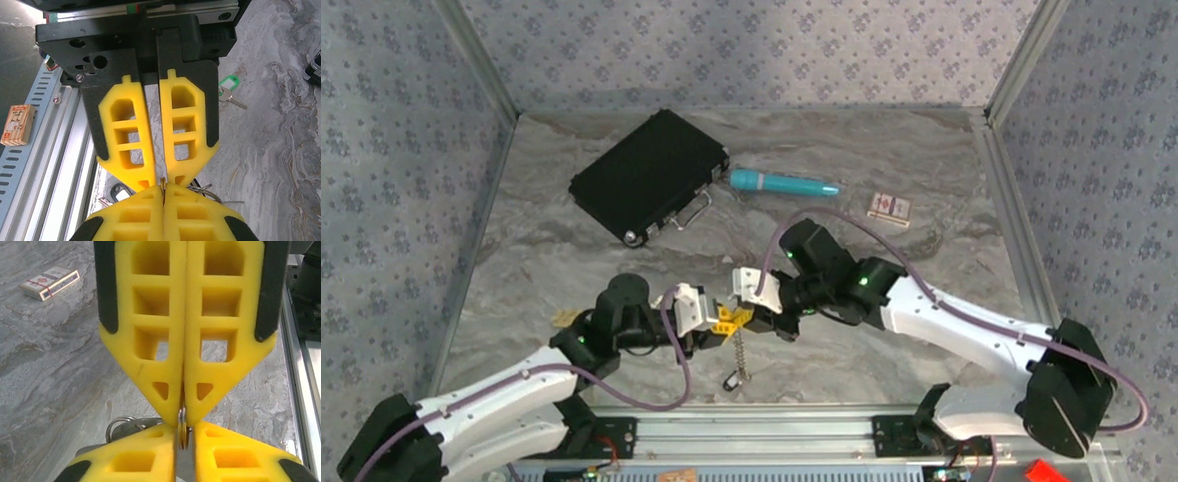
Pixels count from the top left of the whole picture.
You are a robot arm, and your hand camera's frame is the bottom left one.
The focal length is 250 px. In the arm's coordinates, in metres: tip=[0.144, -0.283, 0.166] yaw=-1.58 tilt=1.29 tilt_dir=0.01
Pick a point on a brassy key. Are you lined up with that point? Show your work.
Brassy key: pixel (181, 434)
Spot straight below the gripper: (183, 435)
Offset right in the image ≈ 0.000 m
Offset up in the image ≈ -0.006 m
Image right, in the arm's axes = (cos(yaw), sin(yaw)) = (cos(-1.58), sin(-1.58)) = (-0.009, -1.000)
Image up, in the arm's axes = (-sin(yaw), cos(yaw)) = (1.000, -0.009)
Move = offset right × image right + offset up × image up = 0.000 × (-0.009, -1.000) + (-0.006) × (1.000, -0.009) = (-0.006, 0.000) m
New position = tip + move = (0.144, -0.283) + (-0.006, 0.000) = (0.138, -0.283) m
Length of the move = √((-0.006)² + 0.000²) = 0.006 m
Lined up (within 0.02 m)? 0.006 < 0.02, so yes
